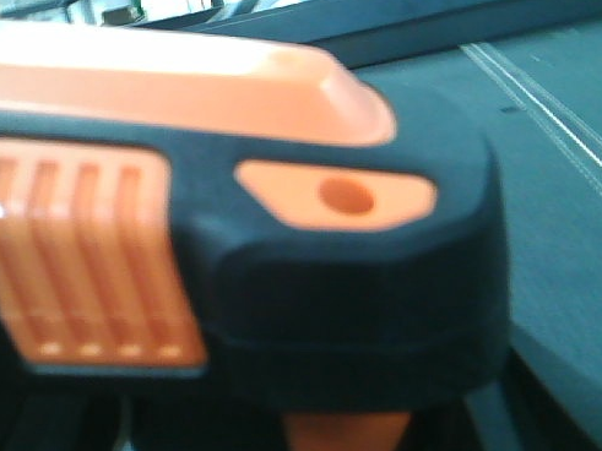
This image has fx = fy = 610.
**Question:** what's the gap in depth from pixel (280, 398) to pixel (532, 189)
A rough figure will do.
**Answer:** 313 mm.

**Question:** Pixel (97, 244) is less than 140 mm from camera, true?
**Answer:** Yes.

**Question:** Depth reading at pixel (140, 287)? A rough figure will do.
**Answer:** 62 mm.

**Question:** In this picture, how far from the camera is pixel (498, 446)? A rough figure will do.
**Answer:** 79 mm.

